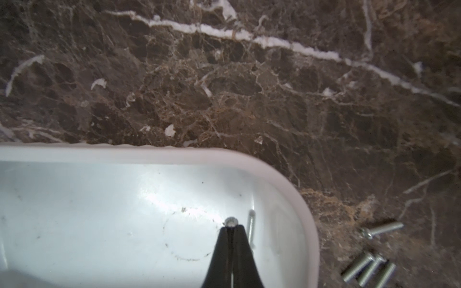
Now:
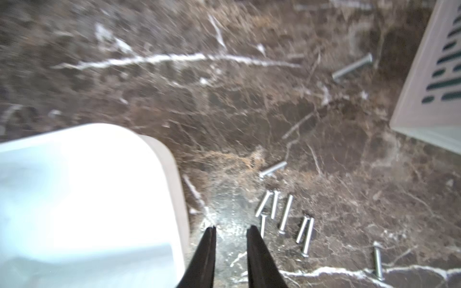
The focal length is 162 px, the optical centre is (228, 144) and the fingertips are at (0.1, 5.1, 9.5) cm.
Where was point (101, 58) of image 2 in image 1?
[188, 18]
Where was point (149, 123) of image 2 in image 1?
[236, 132]
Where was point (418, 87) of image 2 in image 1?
out of view
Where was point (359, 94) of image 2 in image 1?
out of view
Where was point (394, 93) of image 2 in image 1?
out of view
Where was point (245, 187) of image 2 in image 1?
[338, 241]
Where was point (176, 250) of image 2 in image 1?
out of view
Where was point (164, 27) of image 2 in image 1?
out of view
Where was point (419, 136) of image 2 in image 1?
out of view
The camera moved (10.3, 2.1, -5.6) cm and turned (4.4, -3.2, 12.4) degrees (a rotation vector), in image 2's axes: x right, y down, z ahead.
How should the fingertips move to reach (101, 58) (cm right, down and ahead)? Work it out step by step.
Same point in image 1: (188, 18)
Lens distortion: small
With the camera's turn undone = (188, 18) rotated by (-4.4, 3.2, -12.4) degrees = (176, 48)
Parallax in x = 176 − 101 = 75 px
Pixels from centre = 176 − 228 = -52 px
Depth = (focal length × move right − pixels from centre × move ahead) ÷ parallax = (162 × 10.3 − (-52) × (-5.6)) ÷ 75 = (1668.6 − 291.2) ÷ 75 = 1377.4 ÷ 75 = 18.4 cm
Right of the camera ≈ -14.5 cm
Down from the camera ≈ -9.1 cm
From the fingertips = (right, down, depth) − fingertips = (-14.5, -9.1, 18.4) − (0.1, 5.1, 9.5) = (-14.6, -14.2, 8.9) cm
Between the fingers? no
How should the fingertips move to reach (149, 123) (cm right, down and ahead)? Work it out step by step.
Same point in image 1: (236, 132)
Lens distortion: small
With the camera's turn undone = (236, 132) rotated by (-4.4, 3.2, -12.4) degrees = (244, 142)
Parallax in x = 244 − 149 = 95 px
Pixels from centre = 244 − 228 = 16 px
Depth = (focal length × move right − pixels from centre × move ahead) ÷ parallax = (162 × 10.3 − 16 × (-5.6)) ÷ 95 = (1668.6 − (-89.6)) ÷ 95 = 1758.2 ÷ 95 = 18.5 cm
Right of the camera = (x − centre x) × depth ÷ focal length = (149 − 228) × 18.5 ÷ 162 = -9.0 cm
Down from the camera = (y − centre y) × depth ÷ focal length = (123 − 144) × 18.5 ÷ 162 = -2.4 cm
From the fingertips = (right, down, depth) − fingertips = (-9.0, -2.4, 18.5) − (0.1, 5.1, 9.5) = (-9.1, -7.5, 9.0) cm
Between the fingers? no
